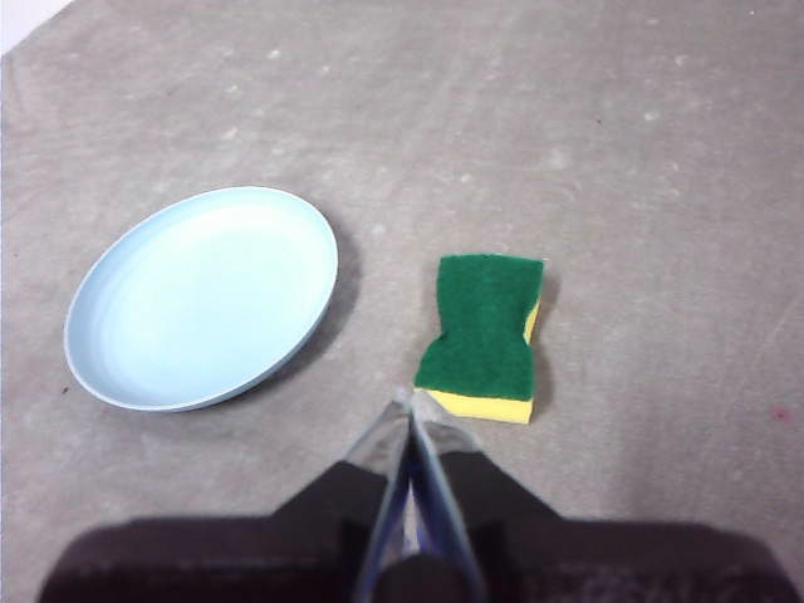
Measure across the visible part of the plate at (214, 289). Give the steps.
Actual span ≈ 19.4 cm
Edge pixels: (76, 376), (328, 224)
Span in the image = √((328 - 76)² + (376 - 224)²) = 294 px
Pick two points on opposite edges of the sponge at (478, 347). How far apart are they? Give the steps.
Actual span ≈ 10.1 cm
Edge pixels: (470, 416), (490, 255)
Span in the image = √((490 - 470)² + (416 - 255)²) = 162 px
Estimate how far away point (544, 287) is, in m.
0.381
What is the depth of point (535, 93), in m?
0.509
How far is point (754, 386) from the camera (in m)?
0.316
